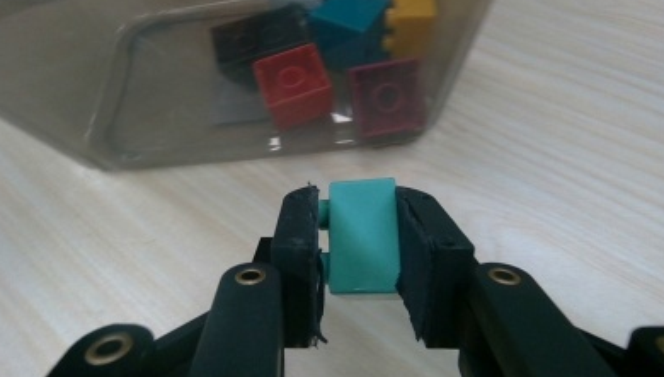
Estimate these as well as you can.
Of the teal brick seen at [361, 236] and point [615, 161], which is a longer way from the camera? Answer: Point [615, 161].
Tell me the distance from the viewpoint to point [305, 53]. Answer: 0.19 m.
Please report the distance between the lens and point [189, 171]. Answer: 0.19 m.
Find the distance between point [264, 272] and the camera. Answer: 0.07 m.
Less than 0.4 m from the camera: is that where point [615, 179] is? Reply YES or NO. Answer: YES.
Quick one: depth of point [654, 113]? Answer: 0.19 m.
